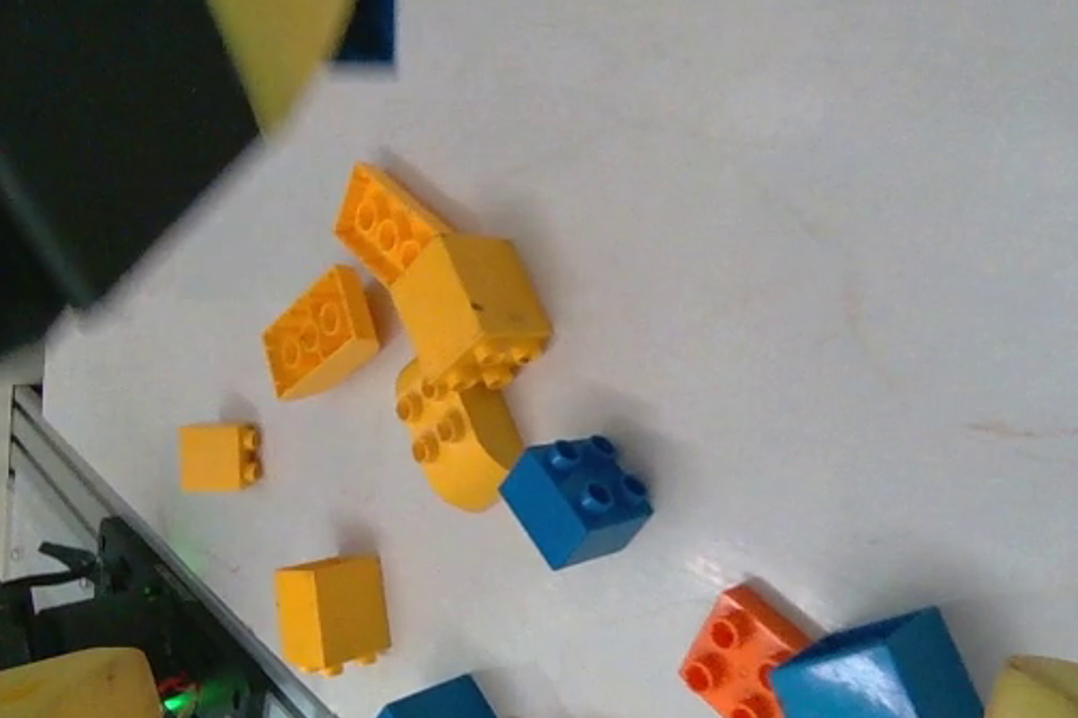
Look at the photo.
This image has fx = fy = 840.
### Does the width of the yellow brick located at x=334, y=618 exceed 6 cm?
Nope

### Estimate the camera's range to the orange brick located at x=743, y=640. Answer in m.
Around 0.221 m

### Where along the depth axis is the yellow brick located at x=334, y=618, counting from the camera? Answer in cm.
Around 33.0 cm

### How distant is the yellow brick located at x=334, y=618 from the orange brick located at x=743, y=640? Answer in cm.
Around 17.6 cm

